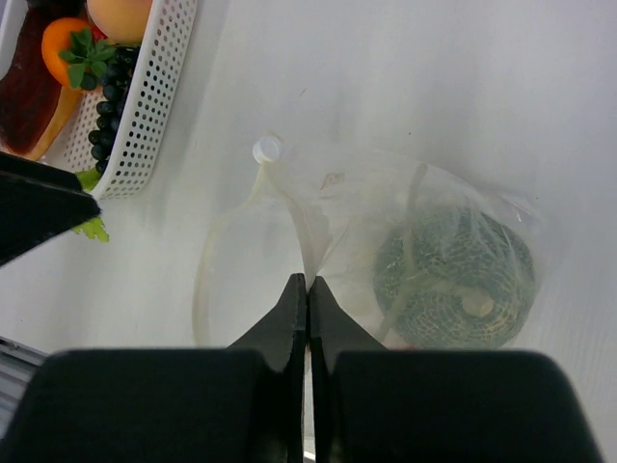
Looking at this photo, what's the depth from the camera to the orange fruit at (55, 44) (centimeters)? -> 45.0 cm.
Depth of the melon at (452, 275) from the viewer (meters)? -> 0.357 m.
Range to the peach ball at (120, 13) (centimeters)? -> 39.0 cm.
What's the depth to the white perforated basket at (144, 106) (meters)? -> 0.426 m.
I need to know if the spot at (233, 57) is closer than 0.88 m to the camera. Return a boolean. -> True
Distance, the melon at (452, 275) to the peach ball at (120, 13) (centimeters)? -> 42.9 cm.
